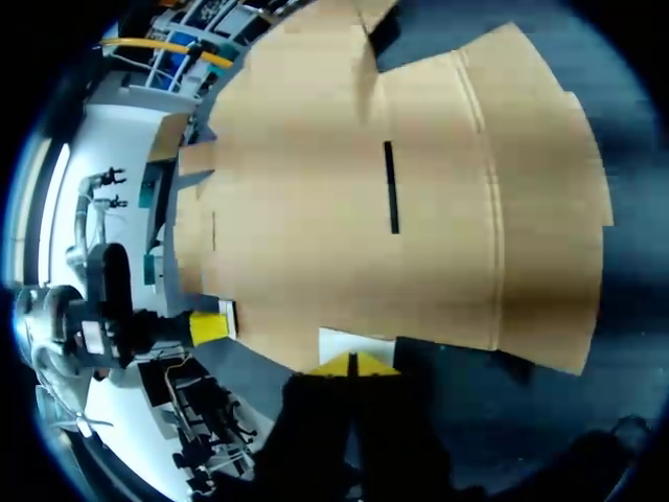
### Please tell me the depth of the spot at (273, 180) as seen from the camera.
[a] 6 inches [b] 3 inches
a

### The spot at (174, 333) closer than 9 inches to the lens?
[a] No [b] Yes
b

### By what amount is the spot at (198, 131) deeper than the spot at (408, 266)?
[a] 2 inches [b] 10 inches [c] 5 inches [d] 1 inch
b

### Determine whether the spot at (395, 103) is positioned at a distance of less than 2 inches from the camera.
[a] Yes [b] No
b

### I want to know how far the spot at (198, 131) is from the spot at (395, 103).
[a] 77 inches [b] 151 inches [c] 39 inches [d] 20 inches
d

